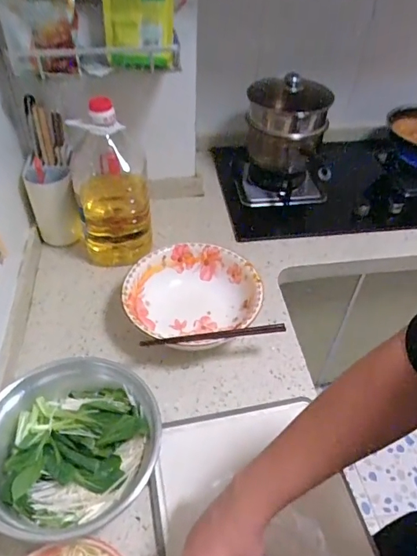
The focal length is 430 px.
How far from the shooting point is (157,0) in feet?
2.49

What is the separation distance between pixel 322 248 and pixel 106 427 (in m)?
0.64

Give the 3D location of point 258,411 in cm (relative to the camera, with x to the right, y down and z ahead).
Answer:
(8.3, 22.3, 71.8)

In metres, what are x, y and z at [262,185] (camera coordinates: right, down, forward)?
(0.142, -0.247, 1.144)

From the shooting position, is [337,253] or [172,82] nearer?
[172,82]

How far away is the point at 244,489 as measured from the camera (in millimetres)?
452

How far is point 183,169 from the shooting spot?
1.15m

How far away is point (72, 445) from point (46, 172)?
536 mm

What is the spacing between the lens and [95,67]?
2.667 ft

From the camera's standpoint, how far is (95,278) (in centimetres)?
93.8

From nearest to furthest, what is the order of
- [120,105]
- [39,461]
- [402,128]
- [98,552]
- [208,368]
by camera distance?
1. [98,552]
2. [39,461]
3. [208,368]
4. [120,105]
5. [402,128]

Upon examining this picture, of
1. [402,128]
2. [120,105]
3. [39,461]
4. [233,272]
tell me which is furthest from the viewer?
[402,128]

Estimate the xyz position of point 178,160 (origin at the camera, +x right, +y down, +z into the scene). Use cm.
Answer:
(-8.0, -30.7, 112.7)

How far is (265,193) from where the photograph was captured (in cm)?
114.5

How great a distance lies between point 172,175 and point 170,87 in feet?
1.03

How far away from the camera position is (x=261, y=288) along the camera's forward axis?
80.1cm

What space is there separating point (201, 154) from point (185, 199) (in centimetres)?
23.6

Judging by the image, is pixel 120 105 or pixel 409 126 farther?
pixel 409 126

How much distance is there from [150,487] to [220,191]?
79.6 centimetres

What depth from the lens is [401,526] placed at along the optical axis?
72.8 centimetres

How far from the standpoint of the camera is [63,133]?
0.90 metres

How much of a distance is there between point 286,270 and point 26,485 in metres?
0.65
